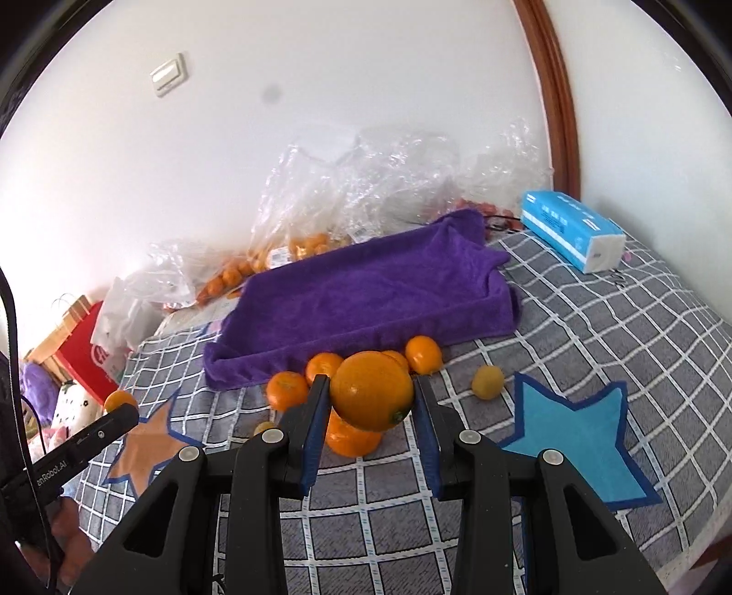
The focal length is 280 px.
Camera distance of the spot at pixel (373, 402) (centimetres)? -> The depth is 10.1 centimetres.
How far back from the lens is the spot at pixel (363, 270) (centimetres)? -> Depth: 41.7 centimetres.
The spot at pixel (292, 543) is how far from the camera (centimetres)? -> Estimated at 14.4 centimetres.
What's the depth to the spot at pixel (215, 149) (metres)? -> Maybe 0.450 metres.
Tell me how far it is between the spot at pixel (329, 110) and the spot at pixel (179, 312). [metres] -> ~0.513 metres
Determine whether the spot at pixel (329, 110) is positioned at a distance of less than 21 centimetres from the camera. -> No.
